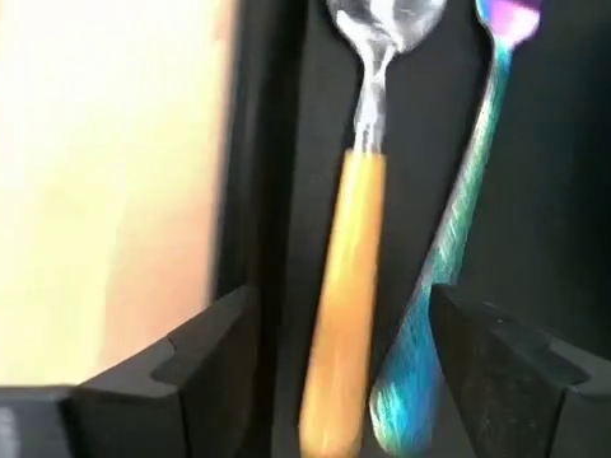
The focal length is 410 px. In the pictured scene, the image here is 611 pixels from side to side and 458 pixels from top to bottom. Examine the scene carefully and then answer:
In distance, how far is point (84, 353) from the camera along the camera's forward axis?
119 millimetres

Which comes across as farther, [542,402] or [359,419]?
[359,419]

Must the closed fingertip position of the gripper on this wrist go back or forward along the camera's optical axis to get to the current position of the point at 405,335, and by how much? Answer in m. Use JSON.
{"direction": "forward", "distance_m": 0.020}

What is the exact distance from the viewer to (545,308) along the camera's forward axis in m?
0.136

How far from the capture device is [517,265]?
5.31 inches

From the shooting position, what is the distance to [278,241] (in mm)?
125

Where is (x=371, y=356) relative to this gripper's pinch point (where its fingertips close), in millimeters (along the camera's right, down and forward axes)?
(9, 20, 19)

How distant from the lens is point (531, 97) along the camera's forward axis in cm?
13.8

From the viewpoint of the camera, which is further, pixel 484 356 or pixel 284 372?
pixel 284 372

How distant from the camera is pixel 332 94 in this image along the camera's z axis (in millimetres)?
129

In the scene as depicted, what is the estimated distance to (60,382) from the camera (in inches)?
4.63

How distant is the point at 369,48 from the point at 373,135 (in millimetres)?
27

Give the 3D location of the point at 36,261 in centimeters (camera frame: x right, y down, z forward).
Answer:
(-7.7, 0.9, 11.8)

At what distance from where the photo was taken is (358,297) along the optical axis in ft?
0.396

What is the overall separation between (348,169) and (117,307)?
79mm

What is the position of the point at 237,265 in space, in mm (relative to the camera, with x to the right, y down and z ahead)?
(-20, 11, 124)

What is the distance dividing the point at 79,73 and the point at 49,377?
0.088 meters

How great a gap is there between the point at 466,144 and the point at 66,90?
12.4 centimetres

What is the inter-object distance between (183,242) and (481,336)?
3.34 inches

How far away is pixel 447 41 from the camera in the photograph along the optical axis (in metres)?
0.135

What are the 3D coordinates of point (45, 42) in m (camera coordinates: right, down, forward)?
(-0.075, -0.054, 0.120)

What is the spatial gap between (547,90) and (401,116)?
0.053 metres

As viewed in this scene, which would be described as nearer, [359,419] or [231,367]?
[231,367]

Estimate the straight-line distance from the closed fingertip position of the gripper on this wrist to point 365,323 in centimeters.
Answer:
1.6

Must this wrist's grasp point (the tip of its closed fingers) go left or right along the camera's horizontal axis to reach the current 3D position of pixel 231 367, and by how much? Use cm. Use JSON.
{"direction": "left", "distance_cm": 2.6}
